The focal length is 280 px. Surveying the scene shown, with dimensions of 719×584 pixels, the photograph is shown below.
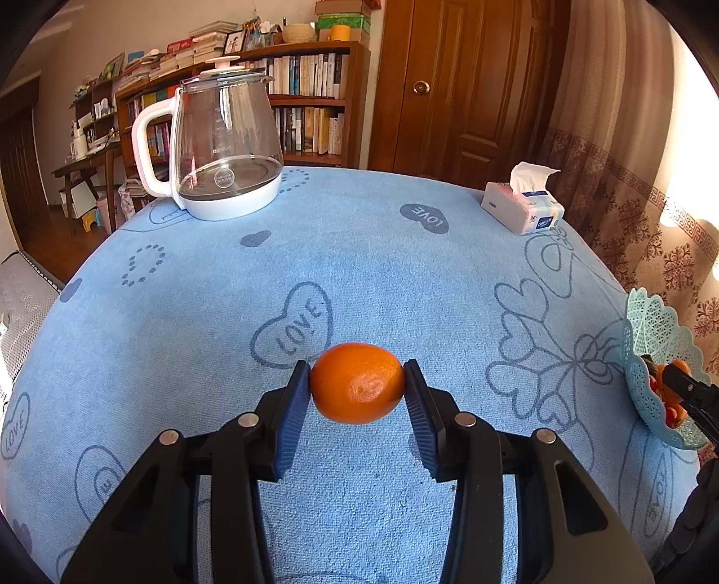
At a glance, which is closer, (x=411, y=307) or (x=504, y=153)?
(x=411, y=307)

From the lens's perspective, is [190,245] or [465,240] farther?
[465,240]

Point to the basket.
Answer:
[652,328]

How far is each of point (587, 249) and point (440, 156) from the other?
3.235 feet

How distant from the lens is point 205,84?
0.662 feet

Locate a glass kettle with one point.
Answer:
[225, 148]

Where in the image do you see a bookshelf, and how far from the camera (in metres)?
[306, 103], 0.936 metres

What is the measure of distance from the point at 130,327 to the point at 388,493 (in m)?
0.228

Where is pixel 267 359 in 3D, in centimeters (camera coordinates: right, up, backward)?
(-6.1, -4.3, -18.0)

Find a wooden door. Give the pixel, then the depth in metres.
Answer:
(459, 90), 0.918 metres

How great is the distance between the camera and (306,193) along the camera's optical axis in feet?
1.192

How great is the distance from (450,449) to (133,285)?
0.283 m

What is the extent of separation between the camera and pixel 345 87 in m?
0.869

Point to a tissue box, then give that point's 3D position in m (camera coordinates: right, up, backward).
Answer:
[524,211], at (0.236, 0.119, -0.326)

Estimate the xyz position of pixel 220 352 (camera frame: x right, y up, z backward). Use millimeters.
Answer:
(-96, -40, -177)

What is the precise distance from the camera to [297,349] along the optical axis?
0.189 m

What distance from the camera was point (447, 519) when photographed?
111mm

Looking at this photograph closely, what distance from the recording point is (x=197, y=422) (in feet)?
0.454

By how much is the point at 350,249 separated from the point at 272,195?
151mm

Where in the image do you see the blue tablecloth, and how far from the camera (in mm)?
(360, 270), 254 mm

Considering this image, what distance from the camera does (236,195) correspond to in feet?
0.946

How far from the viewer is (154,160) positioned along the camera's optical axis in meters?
1.265

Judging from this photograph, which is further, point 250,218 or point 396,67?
point 396,67
